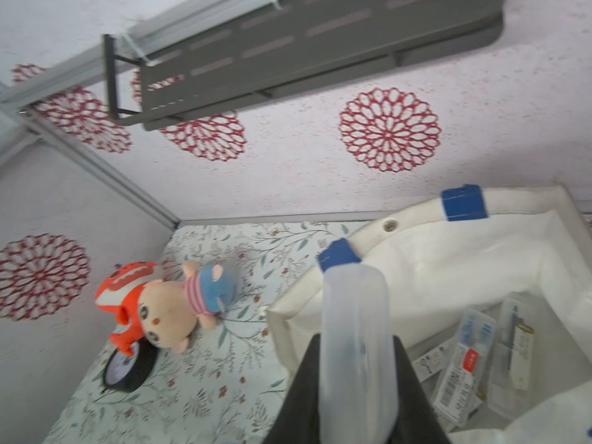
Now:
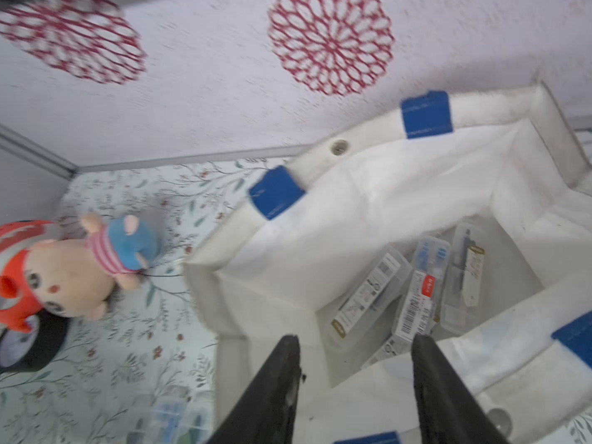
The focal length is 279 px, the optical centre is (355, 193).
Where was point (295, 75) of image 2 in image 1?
[356, 156]
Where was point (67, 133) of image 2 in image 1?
[180, 195]
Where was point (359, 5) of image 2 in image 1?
[411, 106]
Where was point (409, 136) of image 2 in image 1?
[450, 218]
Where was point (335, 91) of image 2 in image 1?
[389, 168]
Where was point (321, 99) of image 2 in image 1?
[377, 175]
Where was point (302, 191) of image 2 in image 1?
[358, 259]
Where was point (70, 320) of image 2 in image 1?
[160, 351]
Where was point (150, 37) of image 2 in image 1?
[252, 130]
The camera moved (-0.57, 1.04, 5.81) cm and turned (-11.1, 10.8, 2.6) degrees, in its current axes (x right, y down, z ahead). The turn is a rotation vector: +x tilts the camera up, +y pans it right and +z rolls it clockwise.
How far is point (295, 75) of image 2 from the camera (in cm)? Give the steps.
Match in image 1: (356, 156)
Lens distortion: small, but non-square pixels can throw off triangulation
Depth ≈ 43.5 cm
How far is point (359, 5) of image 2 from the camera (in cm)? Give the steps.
Match in image 1: (411, 106)
Lens distortion: small, but non-square pixels can throw off triangulation
Depth ≈ 34.1 cm
